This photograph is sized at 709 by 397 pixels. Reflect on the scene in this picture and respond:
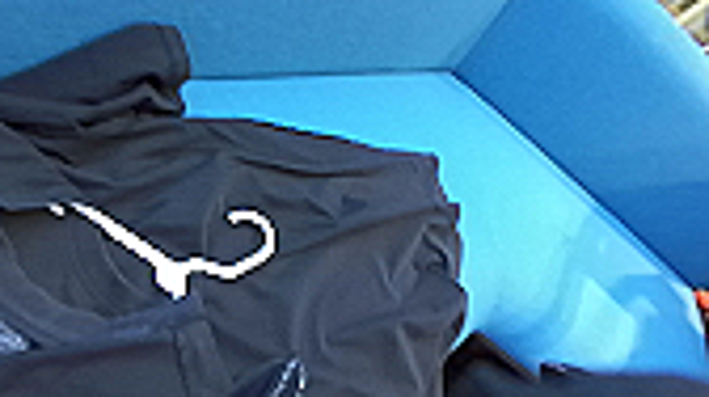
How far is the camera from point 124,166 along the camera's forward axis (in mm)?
430

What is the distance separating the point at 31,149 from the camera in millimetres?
391

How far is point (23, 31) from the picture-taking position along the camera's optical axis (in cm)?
40.4

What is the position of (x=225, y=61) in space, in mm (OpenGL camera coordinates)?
(-192, 229, -585)

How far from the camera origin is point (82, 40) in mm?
442

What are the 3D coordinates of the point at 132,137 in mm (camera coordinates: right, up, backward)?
(-260, 86, -453)

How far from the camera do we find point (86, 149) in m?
0.421

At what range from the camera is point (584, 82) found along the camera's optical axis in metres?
0.817

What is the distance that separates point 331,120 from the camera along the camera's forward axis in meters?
0.662

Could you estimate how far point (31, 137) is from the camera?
1.316 feet

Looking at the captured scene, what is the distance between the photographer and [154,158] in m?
0.455
